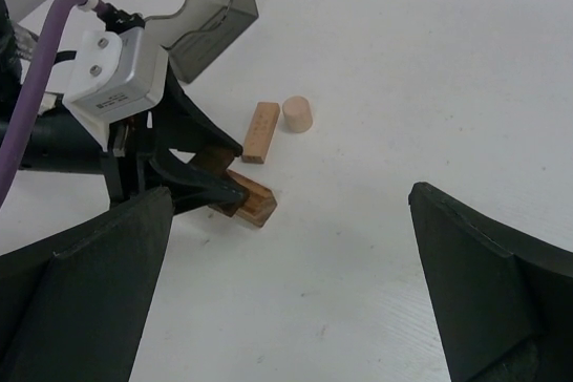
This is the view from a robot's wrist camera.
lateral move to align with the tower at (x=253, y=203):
4 cm to the left
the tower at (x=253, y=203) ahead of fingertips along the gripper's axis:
12 cm
